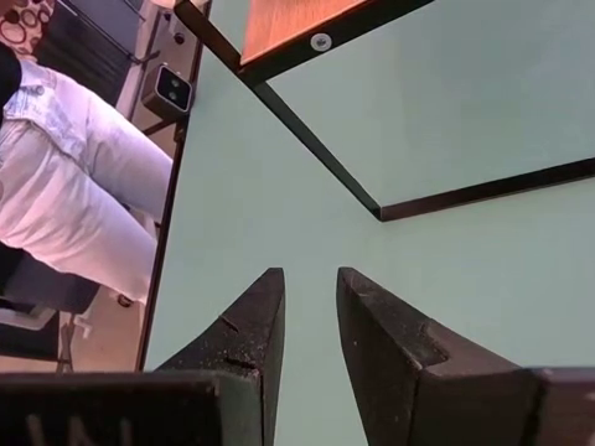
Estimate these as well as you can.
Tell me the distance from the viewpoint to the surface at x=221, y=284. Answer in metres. Somewhere near 0.334 m.
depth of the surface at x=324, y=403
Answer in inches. It's roughly 9.7 in from the lens.
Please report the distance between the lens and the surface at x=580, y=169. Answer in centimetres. It's about 21.8 cm away.
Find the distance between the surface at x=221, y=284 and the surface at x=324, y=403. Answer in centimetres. That's roughly 13.3 cm.
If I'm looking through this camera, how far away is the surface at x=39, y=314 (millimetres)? I'd say 1439 mm.
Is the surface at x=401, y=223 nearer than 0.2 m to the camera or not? no
